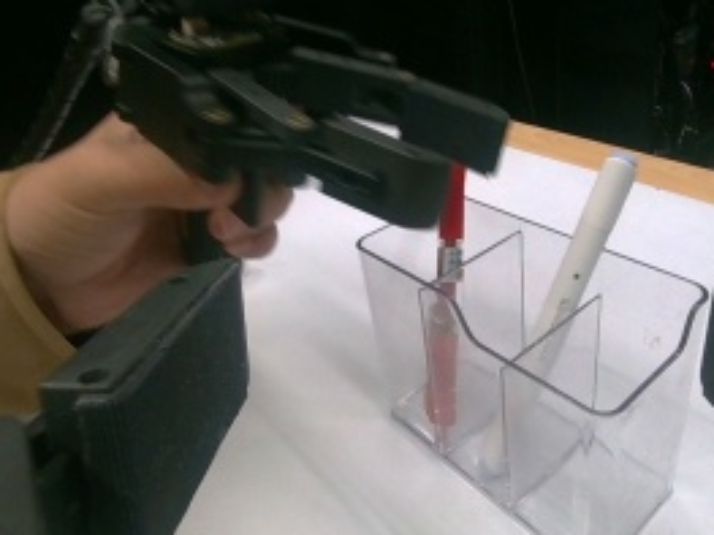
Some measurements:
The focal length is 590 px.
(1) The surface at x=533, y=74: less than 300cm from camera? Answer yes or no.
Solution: yes
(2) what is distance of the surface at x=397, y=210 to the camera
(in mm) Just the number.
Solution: 173
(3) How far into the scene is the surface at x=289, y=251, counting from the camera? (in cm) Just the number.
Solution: 47.1
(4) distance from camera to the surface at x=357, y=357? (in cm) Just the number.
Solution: 34.8
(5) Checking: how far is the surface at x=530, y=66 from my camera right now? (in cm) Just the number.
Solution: 169.4
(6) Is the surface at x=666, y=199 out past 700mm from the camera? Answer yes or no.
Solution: no
